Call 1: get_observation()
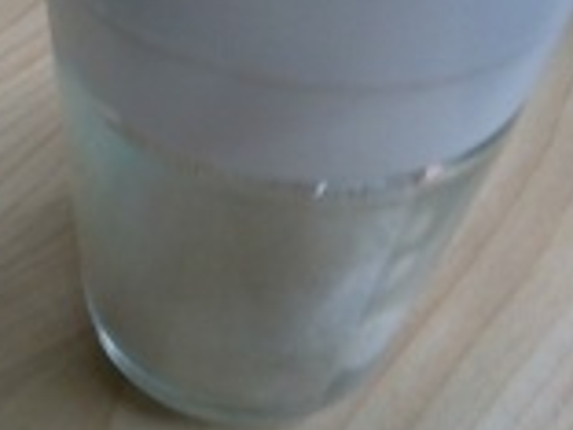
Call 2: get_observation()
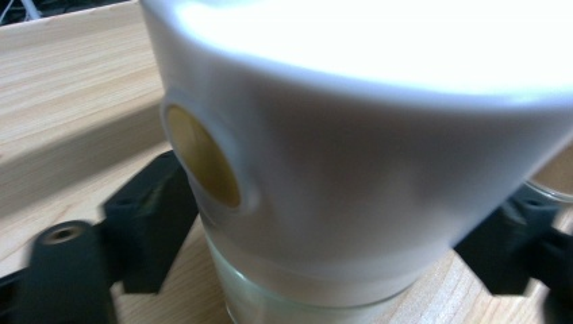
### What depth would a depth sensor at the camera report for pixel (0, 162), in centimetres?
15.9cm

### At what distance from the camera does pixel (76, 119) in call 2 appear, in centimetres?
18.3cm

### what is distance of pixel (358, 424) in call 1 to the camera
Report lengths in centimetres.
14.9cm

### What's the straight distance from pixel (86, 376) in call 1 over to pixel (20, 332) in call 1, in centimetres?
1.6cm

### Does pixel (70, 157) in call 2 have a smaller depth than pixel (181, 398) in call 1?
No

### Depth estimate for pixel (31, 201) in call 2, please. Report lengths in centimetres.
14.6cm

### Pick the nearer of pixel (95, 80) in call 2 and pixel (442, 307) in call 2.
Pixel (442, 307) in call 2

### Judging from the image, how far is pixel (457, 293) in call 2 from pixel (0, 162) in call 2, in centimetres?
24.4cm

